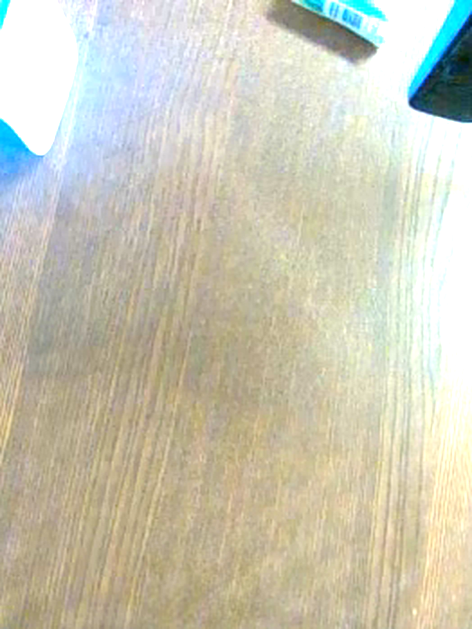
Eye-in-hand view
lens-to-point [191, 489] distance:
371 millimeters.
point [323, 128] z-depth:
435 millimeters.
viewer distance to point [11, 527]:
362 millimeters.
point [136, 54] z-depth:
443 millimeters.
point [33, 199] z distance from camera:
415 millimeters.
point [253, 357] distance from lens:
394 millimeters.
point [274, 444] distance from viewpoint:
380 millimeters.
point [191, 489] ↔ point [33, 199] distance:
225 millimeters.
